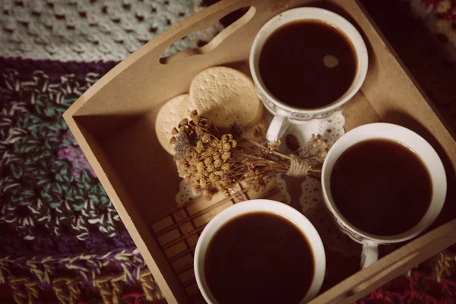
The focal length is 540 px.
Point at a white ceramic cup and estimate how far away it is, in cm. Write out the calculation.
Position in the image: (408, 143)
Edge pixels: (362, 267), (400, 126)
Apparent span = sqrt((400 - 362)^2 + (267 - 126)^2) = 146 px
Real span: about 10.7 cm
Depth = focal length * real span / apparent span = 540 * 10.7 / 146 = 39.6 cm
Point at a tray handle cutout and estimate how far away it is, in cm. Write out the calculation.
Position in the image: (214, 39)
Edge pixels: (159, 62), (255, 11)
Apparent span = sqrt((255 - 159)^2 + (62 - 11)^2) = 109 px
Real span: about 8.5 cm
Depth = focal length * real span / apparent span = 540 * 8.5 / 109 = 42.1 cm
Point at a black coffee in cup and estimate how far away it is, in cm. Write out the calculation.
Position in the image: (381, 187)
Edge pixels: (334, 163), (427, 210)
Apparent span = sqrt((427 - 334)^2 + (210 - 163)^2) = 104 px
Real span: about 7.7 cm
Depth = focal length * real span / apparent span = 540 * 7.7 / 104 = 40.0 cm
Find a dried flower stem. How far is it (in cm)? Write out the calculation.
Position in the image: (233, 158)
Edge pixels: (175, 152), (320, 170)
Apparent span = sqrt((320 - 175)^2 + (170 - 152)^2) = 146 px
Real span: about 10.8 cm
Depth = focal length * real span / apparent span = 540 * 10.8 / 146 = 39.9 cm
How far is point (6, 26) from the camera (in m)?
0.47
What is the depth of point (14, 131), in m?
0.48
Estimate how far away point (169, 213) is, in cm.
44.8
